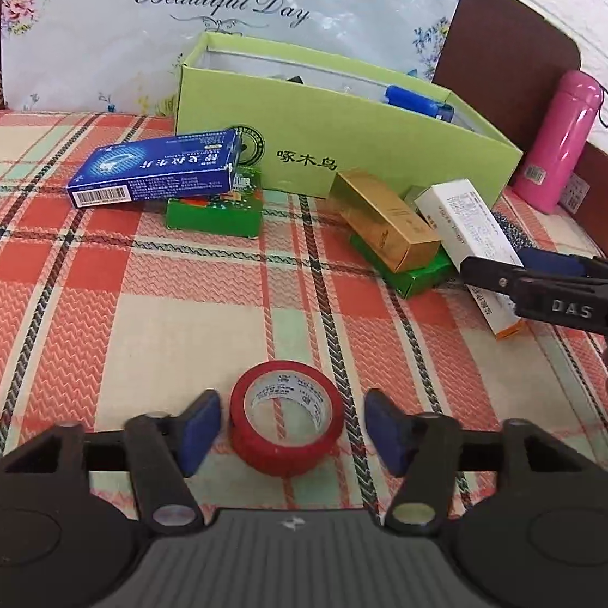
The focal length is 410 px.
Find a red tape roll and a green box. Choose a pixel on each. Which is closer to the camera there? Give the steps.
Red tape roll: pixel (285, 453), depth ≈ 14.2 cm
Green box: pixel (352, 147), depth ≈ 28.0 cm
Comparison: 14.2 < 28.0
Closer to the camera: red tape roll
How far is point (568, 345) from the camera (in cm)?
26.9
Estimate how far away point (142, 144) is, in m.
0.253
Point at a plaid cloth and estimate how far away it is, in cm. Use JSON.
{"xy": [26, 311], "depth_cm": 17.5}
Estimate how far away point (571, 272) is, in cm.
25.5
